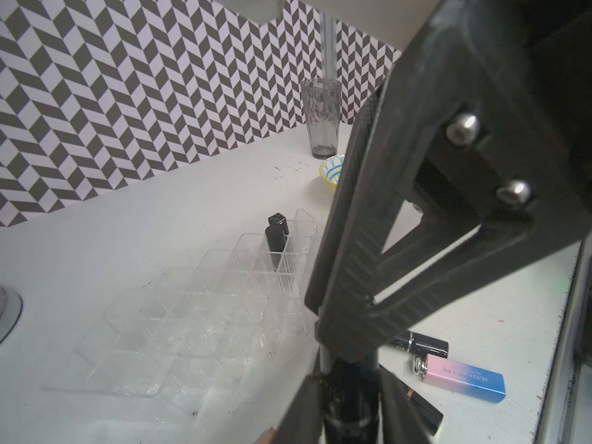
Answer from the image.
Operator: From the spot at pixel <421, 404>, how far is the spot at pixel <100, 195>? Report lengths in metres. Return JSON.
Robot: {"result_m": 0.612}
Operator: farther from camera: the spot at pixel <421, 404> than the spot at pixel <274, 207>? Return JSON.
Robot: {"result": false}
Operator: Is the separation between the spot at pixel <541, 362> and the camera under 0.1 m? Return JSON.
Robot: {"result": false}
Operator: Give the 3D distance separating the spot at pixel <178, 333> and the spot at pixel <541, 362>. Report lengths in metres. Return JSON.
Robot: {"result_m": 0.386}
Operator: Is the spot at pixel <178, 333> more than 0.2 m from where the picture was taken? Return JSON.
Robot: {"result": true}
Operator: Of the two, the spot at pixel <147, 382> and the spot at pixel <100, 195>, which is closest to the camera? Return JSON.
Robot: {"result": "spot at pixel <147, 382>"}
